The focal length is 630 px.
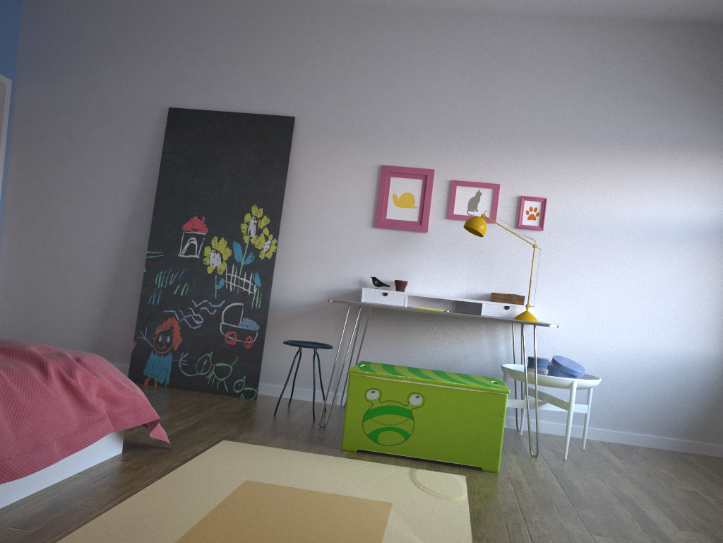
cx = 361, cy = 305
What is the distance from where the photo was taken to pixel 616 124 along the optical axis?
420 cm

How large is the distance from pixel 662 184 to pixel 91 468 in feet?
12.4

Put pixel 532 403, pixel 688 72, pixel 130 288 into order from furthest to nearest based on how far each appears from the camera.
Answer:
pixel 130 288
pixel 688 72
pixel 532 403

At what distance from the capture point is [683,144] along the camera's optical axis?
4.15 m

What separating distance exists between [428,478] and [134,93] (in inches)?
142

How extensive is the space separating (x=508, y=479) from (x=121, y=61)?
4.03m

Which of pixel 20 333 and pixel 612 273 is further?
pixel 20 333

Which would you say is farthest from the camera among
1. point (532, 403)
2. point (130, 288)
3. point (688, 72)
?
point (130, 288)

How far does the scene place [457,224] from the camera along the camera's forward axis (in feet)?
14.3

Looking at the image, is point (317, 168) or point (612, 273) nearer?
point (612, 273)

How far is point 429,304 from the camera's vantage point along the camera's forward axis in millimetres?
4361

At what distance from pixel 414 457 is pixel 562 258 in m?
1.90

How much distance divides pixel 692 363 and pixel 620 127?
1.64 m

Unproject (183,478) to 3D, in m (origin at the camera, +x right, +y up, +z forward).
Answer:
(-0.70, -0.68, 2.47)

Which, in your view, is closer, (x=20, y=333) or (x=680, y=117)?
(x=680, y=117)

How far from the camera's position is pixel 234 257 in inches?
174

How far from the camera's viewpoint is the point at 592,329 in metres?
4.23

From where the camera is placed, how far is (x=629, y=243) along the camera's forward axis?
420cm

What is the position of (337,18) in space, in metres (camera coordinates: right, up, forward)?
(-0.17, 2.05, 4.46)

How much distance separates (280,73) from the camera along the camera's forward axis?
178 inches

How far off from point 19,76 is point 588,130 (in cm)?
424

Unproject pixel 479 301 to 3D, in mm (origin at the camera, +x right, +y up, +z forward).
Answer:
(777, 29, 4131)

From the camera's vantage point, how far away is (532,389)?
4.01 metres
